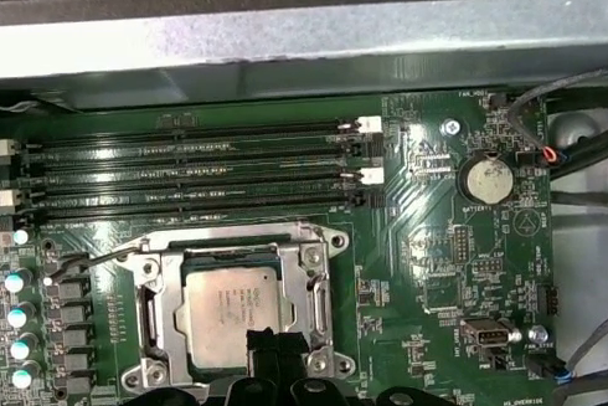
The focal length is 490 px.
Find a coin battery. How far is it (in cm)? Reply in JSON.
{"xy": [488, 179], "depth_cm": 20.9}
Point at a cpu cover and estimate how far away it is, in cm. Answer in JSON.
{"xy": [236, 301], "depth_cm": 20.7}
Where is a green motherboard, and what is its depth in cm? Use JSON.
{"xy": [444, 282], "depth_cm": 21.6}
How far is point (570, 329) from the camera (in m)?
0.232
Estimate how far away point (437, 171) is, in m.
0.215
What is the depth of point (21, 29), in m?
0.063
